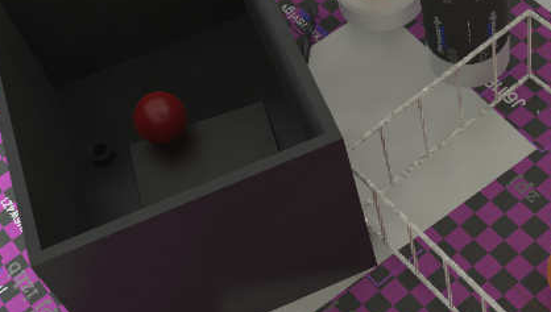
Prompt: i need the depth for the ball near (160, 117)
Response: about 103 cm

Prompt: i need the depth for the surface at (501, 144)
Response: about 104 cm

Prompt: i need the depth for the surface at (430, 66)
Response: about 111 cm

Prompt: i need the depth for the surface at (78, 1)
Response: about 111 cm

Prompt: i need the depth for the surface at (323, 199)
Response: about 87 cm

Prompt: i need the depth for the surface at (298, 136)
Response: about 109 cm

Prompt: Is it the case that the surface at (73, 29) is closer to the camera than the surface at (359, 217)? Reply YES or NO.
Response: NO

